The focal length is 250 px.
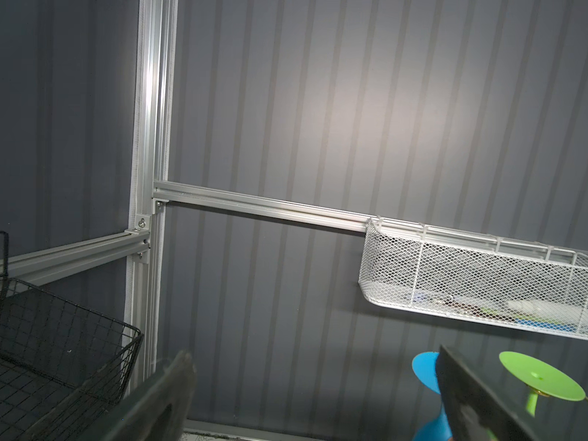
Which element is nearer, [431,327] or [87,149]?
[87,149]

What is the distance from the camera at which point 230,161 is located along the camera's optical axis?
0.504 m

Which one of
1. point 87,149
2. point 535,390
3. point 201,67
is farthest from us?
point 201,67

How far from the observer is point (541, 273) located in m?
0.350

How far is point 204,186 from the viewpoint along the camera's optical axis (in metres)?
0.515

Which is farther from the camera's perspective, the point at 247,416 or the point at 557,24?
the point at 247,416

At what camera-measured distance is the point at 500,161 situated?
1.449ft

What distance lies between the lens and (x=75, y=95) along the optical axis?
0.361 meters

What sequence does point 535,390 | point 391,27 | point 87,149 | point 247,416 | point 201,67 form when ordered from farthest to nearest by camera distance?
point 247,416 > point 201,67 > point 391,27 > point 87,149 > point 535,390

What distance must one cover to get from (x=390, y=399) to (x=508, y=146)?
0.547 m

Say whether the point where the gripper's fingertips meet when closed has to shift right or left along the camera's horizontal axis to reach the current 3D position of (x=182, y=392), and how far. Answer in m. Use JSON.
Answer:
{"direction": "left", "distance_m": 0.046}

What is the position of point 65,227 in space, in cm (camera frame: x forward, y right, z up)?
(37.5, -31.5, -0.9)

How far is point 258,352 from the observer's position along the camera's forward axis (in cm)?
54.8

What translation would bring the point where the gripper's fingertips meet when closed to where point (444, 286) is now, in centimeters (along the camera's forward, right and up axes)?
(28.1, 23.4, -4.8)

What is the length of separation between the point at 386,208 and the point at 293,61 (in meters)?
0.317

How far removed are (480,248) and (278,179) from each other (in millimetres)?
410

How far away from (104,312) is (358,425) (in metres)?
0.559

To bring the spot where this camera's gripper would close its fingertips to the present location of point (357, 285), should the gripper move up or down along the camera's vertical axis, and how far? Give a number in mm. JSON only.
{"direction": "down", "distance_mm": 76}

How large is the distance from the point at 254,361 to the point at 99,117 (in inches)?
19.80

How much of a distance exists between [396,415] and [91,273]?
25.59 inches

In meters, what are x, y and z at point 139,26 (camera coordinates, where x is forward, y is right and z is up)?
(0.448, -0.261, 0.309)

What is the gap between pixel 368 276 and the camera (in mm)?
400

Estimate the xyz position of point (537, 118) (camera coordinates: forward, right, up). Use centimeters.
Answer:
(42.4, 45.7, 17.9)

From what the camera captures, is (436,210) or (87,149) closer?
(87,149)

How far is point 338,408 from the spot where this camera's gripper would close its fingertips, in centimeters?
57.4

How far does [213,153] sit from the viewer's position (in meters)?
0.506

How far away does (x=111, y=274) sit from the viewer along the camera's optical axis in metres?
0.468
